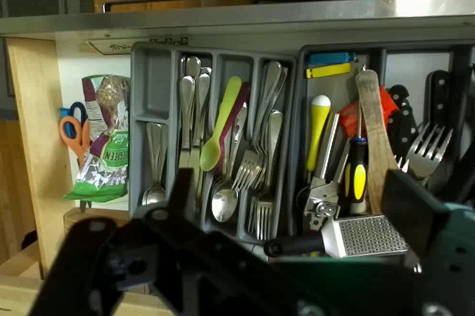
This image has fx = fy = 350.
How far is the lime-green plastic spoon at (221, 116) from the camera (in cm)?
55.9
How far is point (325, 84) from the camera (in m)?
0.516
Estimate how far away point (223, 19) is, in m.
0.402
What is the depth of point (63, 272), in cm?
8.9
